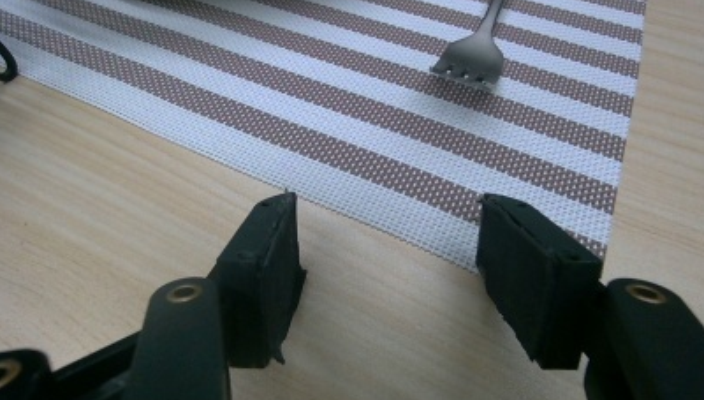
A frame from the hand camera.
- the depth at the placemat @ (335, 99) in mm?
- 144 millimetres
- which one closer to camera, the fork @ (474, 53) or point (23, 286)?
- point (23, 286)
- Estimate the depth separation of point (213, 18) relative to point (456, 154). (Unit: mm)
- 40 millimetres
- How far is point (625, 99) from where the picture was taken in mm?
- 143 millimetres
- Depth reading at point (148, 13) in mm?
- 173 millimetres
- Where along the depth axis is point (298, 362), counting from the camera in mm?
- 98 millimetres
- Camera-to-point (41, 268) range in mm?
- 111 millimetres
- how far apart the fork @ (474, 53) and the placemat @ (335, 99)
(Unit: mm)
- 59 millimetres
